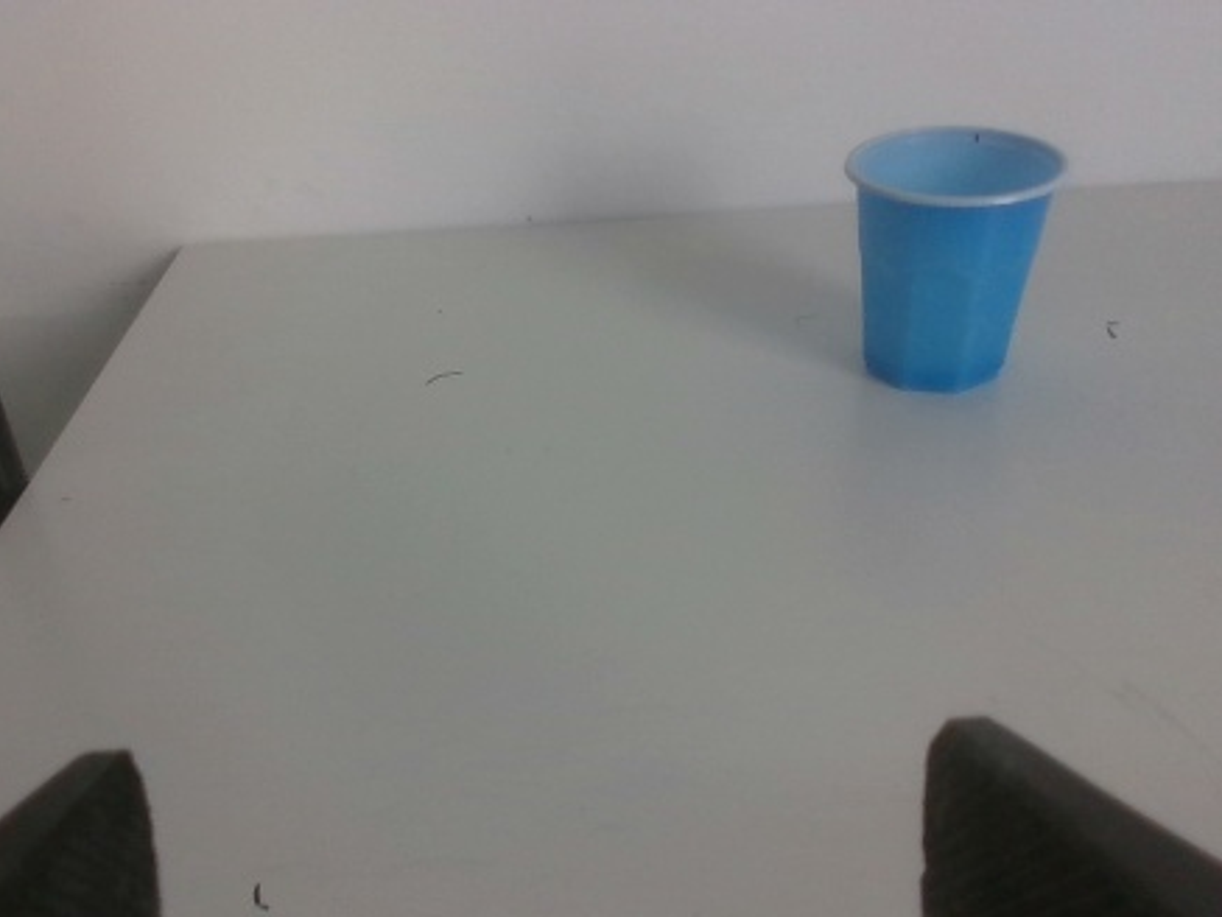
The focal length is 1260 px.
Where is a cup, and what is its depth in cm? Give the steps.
Pixel: (946, 308)
Endpoints: (954, 127), (954, 390)
Apparent size = 390 - 127 = 263 px
Real size ≈ 9.4 cm
Distance from the camera = focal length * real size / apparent size = 1260 * 9.4 / 263 = 45.0 cm
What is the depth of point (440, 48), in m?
0.585
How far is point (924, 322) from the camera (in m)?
0.440
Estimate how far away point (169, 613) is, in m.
0.380
